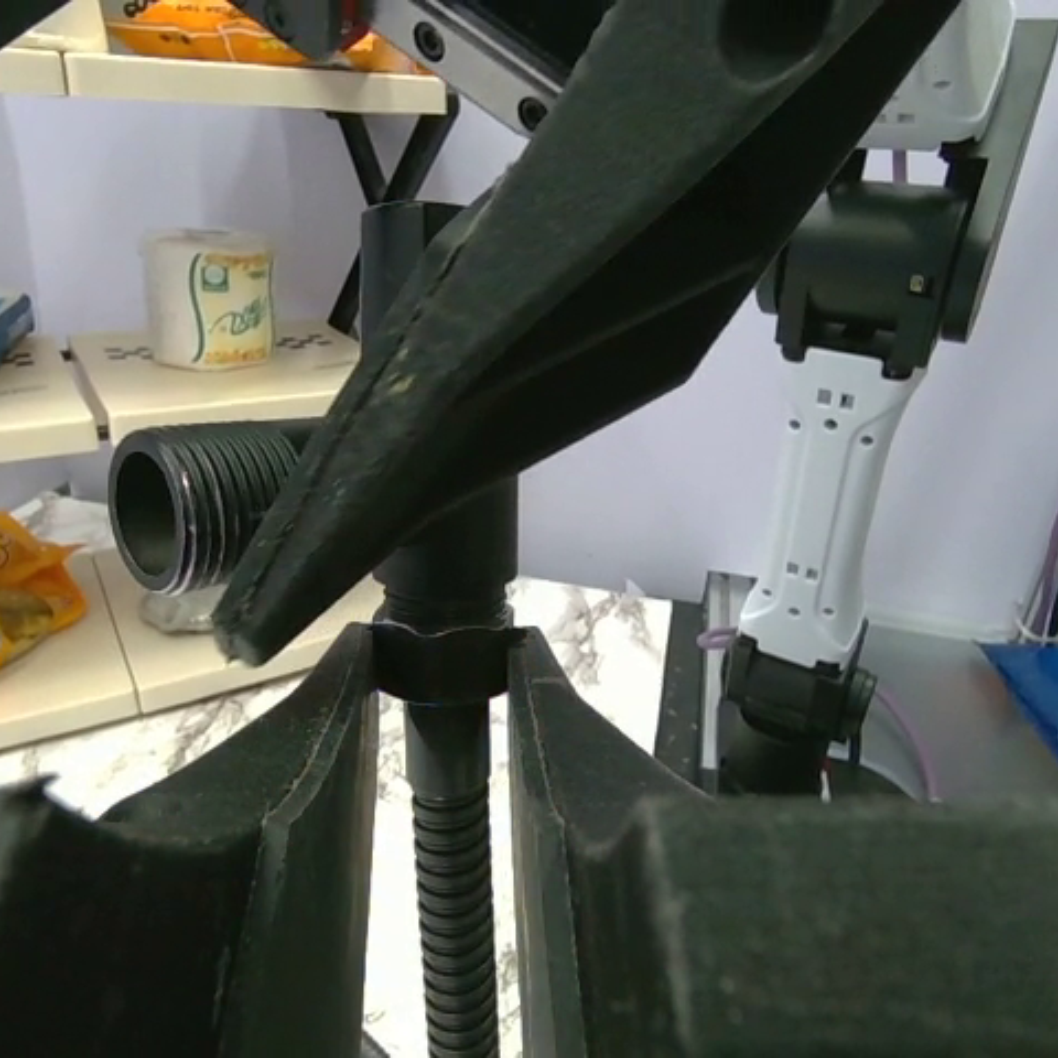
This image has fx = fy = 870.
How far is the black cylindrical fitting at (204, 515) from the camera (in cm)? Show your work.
True span ≈ 2.3 cm
Edges: (204, 424), (204, 587)
Span in pixels = 587 − 424 = 163 px
Distance = focal length × true span ÷ span in pixels = 870 × 2.3 ÷ 163 = 12.3 cm
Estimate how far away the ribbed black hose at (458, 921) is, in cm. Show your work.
True span ≈ 1.3 cm
Edges: (418, 923), (491, 920)
Span in pixels = √((491 − 418)² + (923 − 920)²) = 73 px
Distance = focal length × true span ÷ span in pixels = 870 × 1.3 ÷ 73 = 15.5 cm
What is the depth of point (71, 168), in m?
0.857
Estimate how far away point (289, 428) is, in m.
0.128
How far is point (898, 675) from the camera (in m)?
0.739
